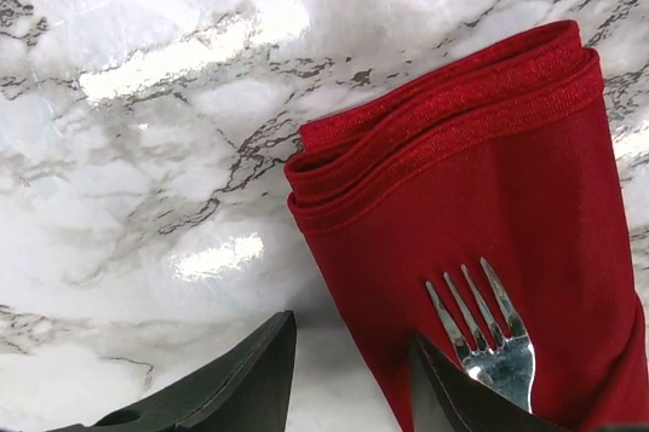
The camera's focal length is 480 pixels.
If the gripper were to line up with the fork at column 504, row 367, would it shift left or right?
right
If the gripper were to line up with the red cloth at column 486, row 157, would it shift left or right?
right
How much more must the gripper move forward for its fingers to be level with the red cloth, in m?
0.025 m
